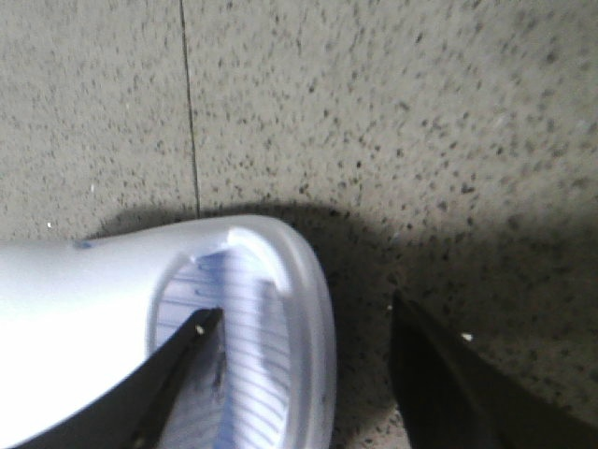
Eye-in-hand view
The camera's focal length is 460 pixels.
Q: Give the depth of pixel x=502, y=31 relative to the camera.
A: 12 cm from the camera.
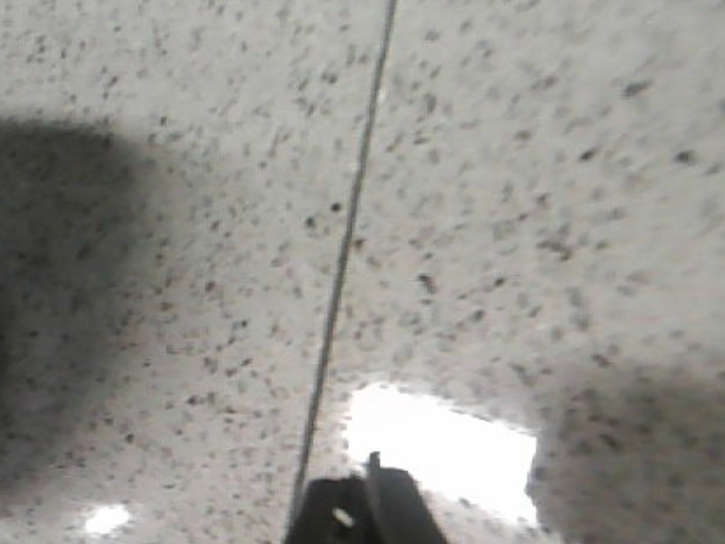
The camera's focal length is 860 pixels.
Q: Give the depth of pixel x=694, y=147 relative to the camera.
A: 14 cm from the camera.
